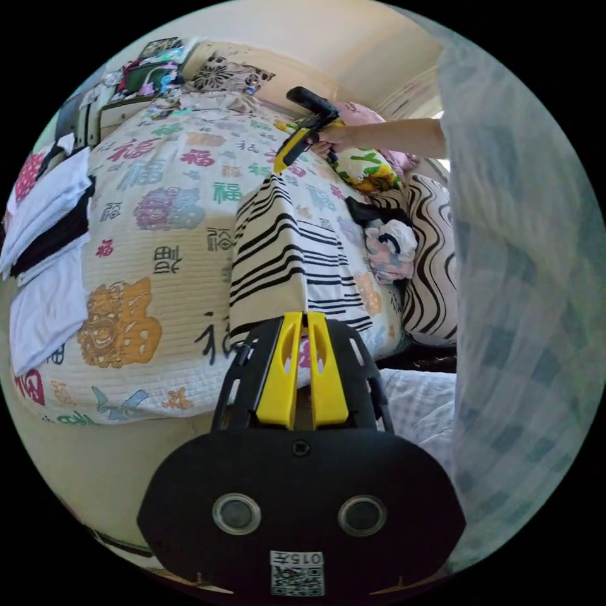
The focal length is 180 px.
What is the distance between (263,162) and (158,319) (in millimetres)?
713

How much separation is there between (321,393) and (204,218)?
49.0cm

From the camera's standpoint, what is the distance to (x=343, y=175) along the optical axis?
93.9 cm

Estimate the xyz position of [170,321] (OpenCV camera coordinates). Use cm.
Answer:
(-25.8, 2.5, 27.7)

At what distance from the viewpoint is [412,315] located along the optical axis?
64.3 centimetres

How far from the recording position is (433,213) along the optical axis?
2.232 ft

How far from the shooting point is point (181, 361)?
10.54 inches

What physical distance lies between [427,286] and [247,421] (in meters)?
0.772

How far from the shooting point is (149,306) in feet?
0.854

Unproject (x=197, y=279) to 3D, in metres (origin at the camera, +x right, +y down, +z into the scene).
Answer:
(-0.231, -0.059, 0.328)

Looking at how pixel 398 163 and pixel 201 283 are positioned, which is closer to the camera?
pixel 201 283

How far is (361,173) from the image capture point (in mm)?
862

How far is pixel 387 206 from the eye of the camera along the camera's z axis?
97.7 centimetres

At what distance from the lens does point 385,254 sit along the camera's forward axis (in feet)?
2.305

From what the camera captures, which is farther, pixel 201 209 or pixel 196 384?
pixel 201 209

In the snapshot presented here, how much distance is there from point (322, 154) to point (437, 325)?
4.122 feet

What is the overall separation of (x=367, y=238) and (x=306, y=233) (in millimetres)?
373

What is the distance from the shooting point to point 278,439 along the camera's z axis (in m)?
0.048

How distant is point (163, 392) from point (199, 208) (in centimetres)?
44.2

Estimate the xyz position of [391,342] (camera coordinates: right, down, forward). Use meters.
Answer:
(0.339, 0.136, 0.653)

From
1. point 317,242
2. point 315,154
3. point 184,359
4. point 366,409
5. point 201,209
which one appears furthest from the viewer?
point 315,154

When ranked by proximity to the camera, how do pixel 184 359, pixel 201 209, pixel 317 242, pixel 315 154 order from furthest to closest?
pixel 315 154
pixel 317 242
pixel 201 209
pixel 184 359

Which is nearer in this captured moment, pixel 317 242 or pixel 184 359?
pixel 184 359
